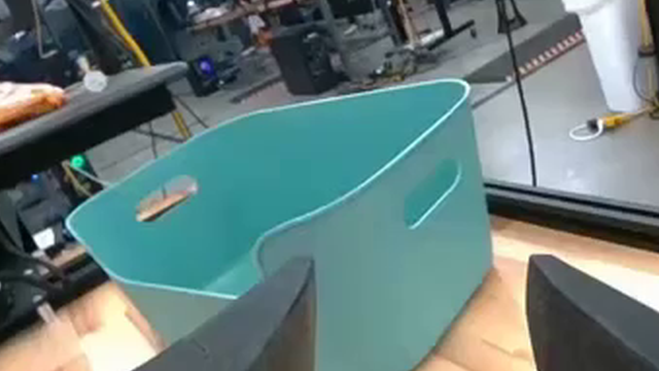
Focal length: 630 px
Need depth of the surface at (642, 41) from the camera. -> About 215.5 centimetres.
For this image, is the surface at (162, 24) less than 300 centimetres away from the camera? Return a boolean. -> False
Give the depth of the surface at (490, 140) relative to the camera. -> About 267.3 centimetres.
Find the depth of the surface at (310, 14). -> About 443.1 centimetres.
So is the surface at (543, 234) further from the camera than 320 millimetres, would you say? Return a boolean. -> True
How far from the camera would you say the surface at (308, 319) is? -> About 9.4 centimetres.
